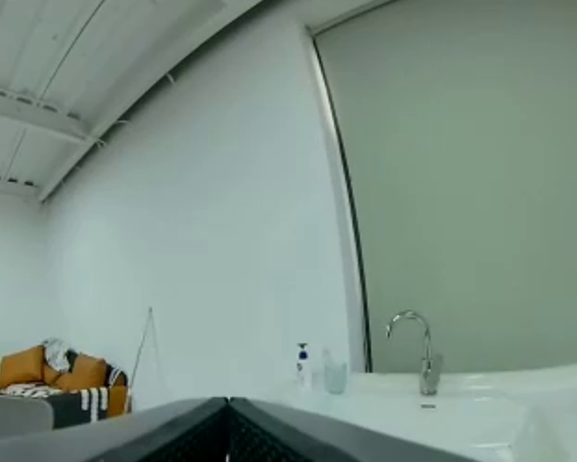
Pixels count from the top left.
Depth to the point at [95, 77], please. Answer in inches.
68.9 in
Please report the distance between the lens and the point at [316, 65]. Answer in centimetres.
137.2 cm
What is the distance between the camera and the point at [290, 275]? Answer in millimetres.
1122 mm
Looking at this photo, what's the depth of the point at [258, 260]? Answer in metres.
1.207 m
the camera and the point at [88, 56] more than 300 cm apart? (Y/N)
N
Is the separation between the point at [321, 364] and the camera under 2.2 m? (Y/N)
Y
